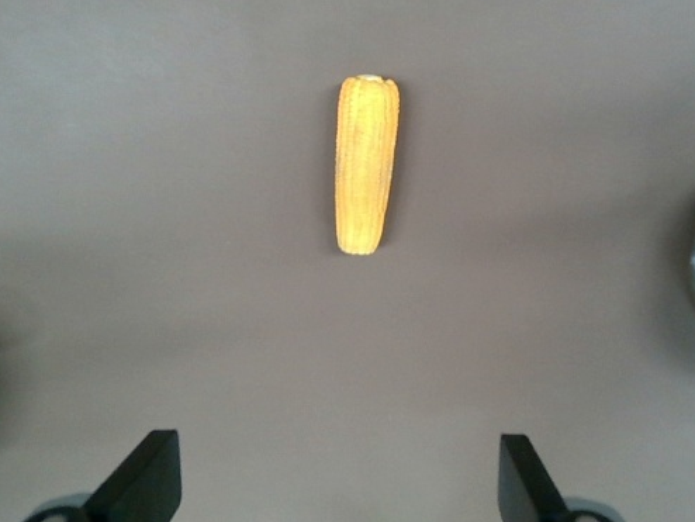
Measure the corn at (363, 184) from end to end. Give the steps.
Real size ≈ 15.6 cm
Edge pixels: (360, 254), (370, 76)
Size in the image = sqrt((370 - 360)^2 + (254 - 76)^2) = 178 px
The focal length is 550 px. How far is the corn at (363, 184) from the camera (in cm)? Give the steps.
Distance from the camera = focal length * real size / size in the image = 550 * 15.6 / 178 = 48.2 cm
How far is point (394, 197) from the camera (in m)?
0.52
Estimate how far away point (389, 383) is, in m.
0.58
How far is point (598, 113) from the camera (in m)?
0.49
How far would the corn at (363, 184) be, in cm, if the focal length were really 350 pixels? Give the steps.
Distance from the camera = focal length * real size / size in the image = 350 * 15.6 / 178 = 30.7 cm
